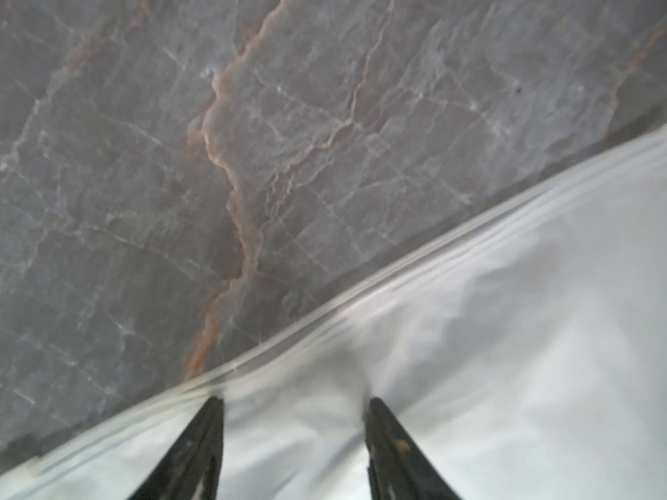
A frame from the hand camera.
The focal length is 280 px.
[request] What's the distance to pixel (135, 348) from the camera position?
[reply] Around 8.2 cm.
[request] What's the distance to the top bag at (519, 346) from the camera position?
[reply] Close to 9.9 cm.
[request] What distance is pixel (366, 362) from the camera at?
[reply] It's about 9.3 cm away.
